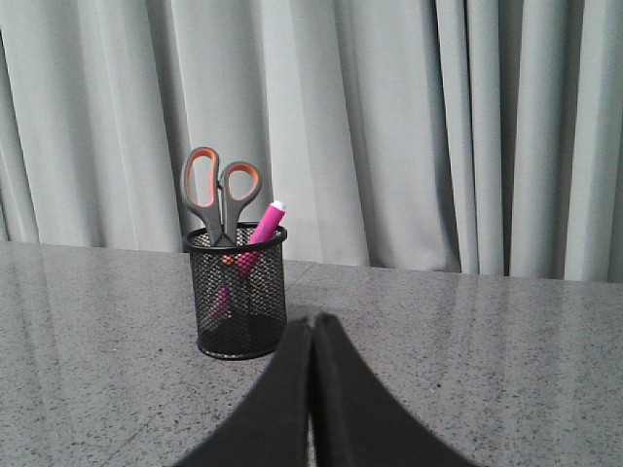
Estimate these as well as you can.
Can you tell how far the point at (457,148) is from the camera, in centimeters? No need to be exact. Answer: Depth: 57cm.
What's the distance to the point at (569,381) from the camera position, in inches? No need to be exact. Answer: It's about 14in away.
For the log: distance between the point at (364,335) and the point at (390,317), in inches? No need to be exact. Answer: Close to 2in.
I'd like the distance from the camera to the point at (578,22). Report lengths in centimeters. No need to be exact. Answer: Its depth is about 52cm.
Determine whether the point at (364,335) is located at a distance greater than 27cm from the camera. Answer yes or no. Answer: yes
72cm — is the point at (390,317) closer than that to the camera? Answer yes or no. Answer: yes
